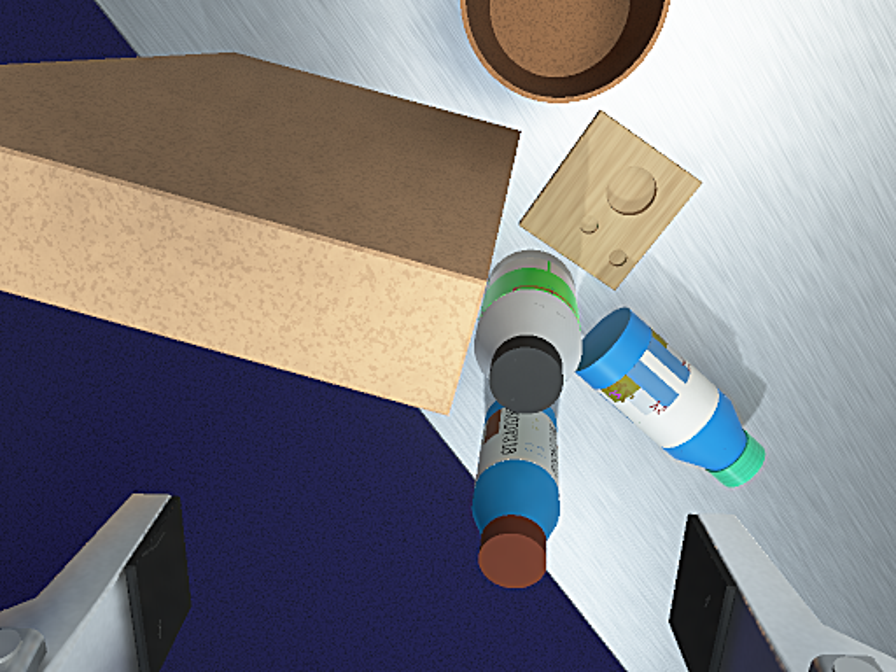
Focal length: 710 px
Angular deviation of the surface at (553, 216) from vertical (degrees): 90
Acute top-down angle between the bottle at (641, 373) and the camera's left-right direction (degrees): 41
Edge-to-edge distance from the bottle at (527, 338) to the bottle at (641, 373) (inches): 0.6
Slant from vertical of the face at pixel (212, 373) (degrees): 90
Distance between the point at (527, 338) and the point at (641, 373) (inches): 3.5
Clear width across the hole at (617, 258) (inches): 0.4
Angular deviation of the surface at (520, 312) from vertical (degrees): 27
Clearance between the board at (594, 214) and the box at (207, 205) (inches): 0.6
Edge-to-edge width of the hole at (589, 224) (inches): 0.4
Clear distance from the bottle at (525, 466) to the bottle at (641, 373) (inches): 1.3
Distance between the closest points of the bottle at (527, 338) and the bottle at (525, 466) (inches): 1.5
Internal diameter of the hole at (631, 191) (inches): 1.0
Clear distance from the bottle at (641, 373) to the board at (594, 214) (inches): 0.4
